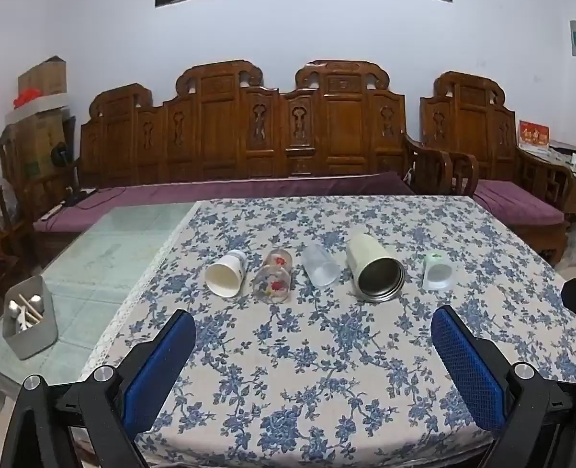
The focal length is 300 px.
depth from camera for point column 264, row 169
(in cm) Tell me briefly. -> Point column 264, row 169 sits 158.7 centimeters from the camera.
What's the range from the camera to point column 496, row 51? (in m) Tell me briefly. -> Point column 496, row 51 is at a depth of 1.242 meters.
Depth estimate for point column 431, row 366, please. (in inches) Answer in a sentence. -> Point column 431, row 366 has a depth from the camera of 14.2 inches.
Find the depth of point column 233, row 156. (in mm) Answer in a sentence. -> The estimated depth of point column 233, row 156 from the camera is 1585 millimeters.
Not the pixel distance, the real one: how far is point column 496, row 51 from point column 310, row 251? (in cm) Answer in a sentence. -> In the real scene, point column 496, row 51 and point column 310, row 251 are separated by 185.9 centimeters, point to point.
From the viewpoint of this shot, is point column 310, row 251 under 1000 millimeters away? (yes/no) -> yes
